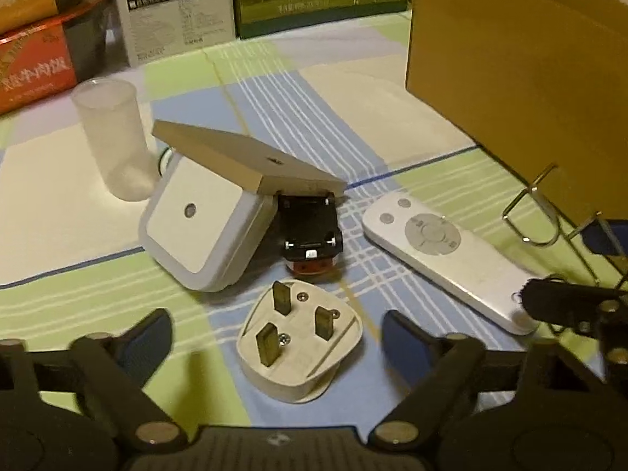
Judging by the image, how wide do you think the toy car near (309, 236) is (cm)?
About 3.0 cm, judging by the image.
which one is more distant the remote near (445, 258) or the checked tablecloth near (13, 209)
The checked tablecloth, by depth.
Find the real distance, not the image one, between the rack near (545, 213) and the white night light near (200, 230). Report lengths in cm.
About 22.6 cm.
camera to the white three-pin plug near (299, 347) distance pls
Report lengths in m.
Maybe 0.162 m.
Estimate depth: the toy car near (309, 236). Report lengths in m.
Approximately 0.206 m.
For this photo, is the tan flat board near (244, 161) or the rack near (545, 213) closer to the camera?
That's the tan flat board.
